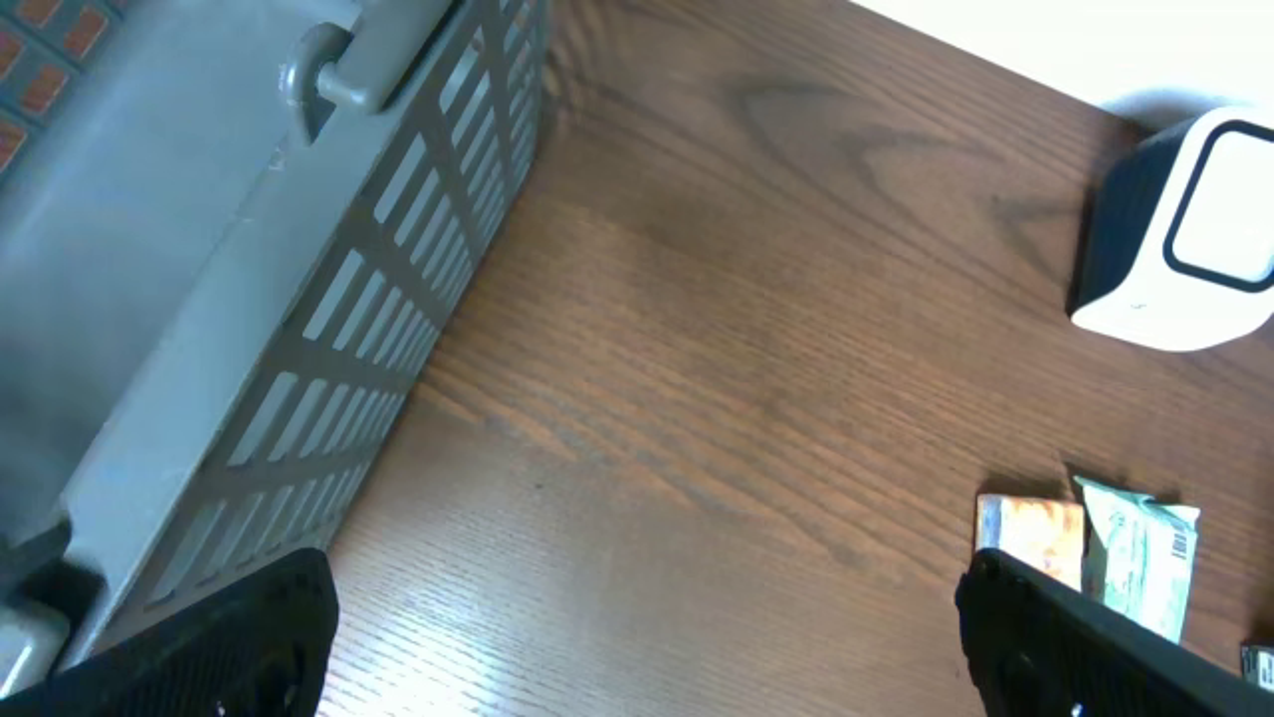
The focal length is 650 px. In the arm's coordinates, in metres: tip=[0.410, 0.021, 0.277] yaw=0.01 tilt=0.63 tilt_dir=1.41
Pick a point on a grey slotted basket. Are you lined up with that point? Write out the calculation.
Grey slotted basket: pixel (241, 399)
Spot straight below the gripper: (580, 498)
Error right in the image ≈ -0.078 m
Error up in the image ≈ 0.031 m
Image right, in the arm's axes = (cos(yaw), sin(yaw)) = (cos(0.01), sin(0.01)) = (1.000, 0.010)
Image up, in the arm's axes = (-sin(yaw), cos(yaw)) = (-0.010, 1.000)
Move = error right × image right + error up × image up = -0.078 × (1.000, 0.010) + 0.031 × (-0.010, 1.000) = (-0.078, 0.030) m
Goal = tip + move = (0.410, 0.021) + (-0.078, 0.030) = (0.332, 0.051) m
Distance to move = √((-0.078)² + 0.030²) = 0.084 m
Lined up (within 0.02 m)? 0.084 ≥ 0.02, so no
